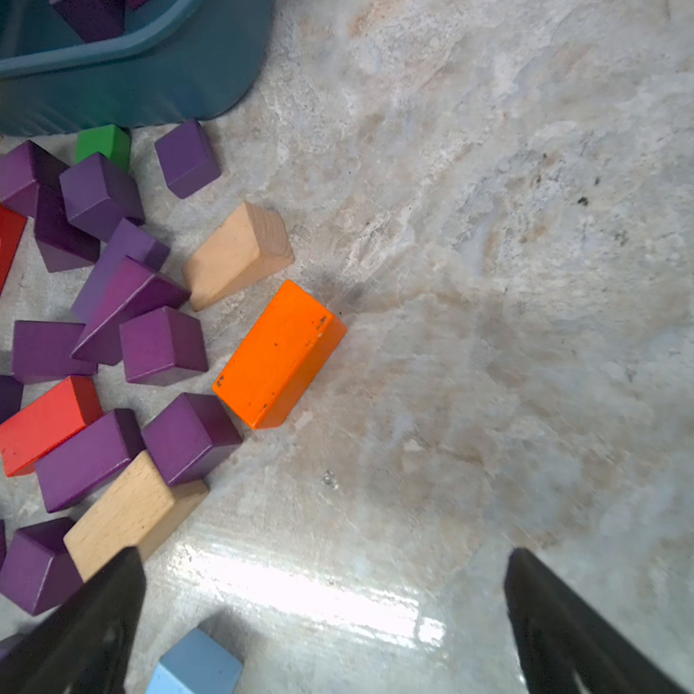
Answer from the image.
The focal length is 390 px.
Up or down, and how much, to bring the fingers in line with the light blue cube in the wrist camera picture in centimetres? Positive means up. -13.1
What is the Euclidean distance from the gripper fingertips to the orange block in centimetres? 11.4
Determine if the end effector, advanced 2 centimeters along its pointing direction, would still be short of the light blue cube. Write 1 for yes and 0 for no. 1
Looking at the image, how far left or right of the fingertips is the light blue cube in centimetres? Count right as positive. -6.8
